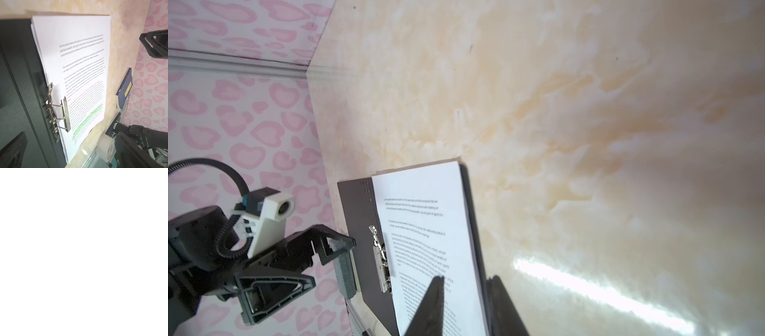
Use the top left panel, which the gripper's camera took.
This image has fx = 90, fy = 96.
How far is the metal clip seen at (65, 115) from where the fingertips are?
I'd put it at 8.1 centimetres.
